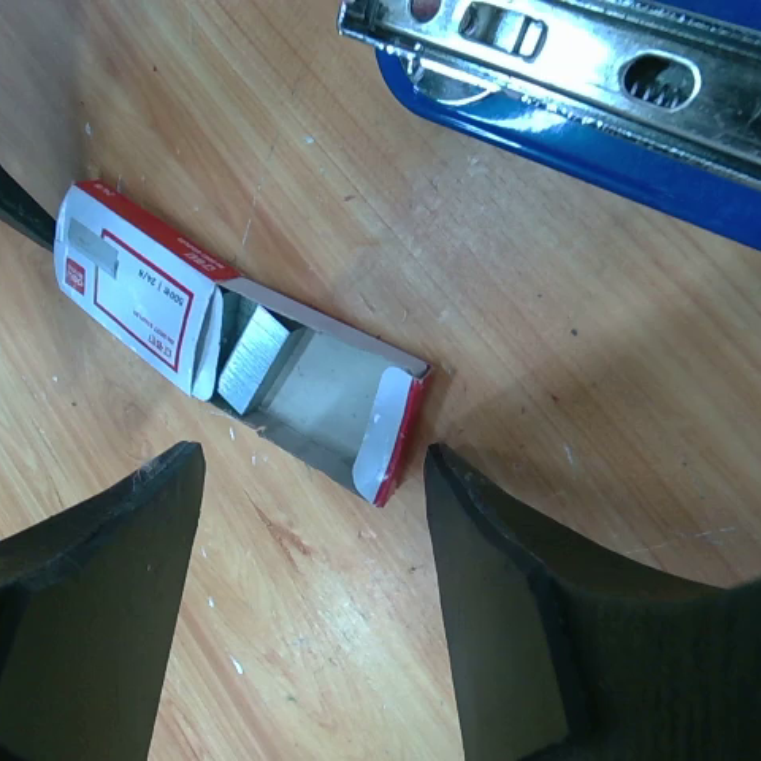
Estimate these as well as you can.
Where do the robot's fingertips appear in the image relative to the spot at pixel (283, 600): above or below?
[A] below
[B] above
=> [B]
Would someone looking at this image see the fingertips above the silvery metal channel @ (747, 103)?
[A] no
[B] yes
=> [A]
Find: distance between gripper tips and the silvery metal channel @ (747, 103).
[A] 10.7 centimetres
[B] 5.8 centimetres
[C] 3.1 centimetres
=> [A]
